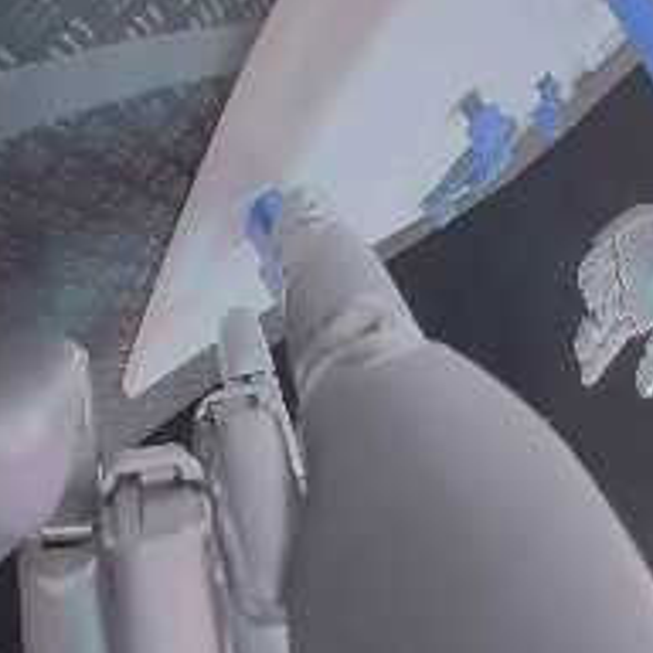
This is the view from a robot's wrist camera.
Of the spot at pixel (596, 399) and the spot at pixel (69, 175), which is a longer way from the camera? The spot at pixel (596, 399)
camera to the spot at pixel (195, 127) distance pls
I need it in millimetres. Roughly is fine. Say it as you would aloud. Ninety-seven millimetres
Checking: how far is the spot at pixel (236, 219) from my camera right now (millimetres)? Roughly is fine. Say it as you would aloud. One hundred thirty-three millimetres
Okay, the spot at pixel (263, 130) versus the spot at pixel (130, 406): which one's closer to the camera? The spot at pixel (263, 130)
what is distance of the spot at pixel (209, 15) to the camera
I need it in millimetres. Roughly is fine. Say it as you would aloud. Seventy-five millimetres
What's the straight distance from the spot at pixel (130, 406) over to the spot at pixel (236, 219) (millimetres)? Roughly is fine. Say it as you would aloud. One hundred twelve millimetres
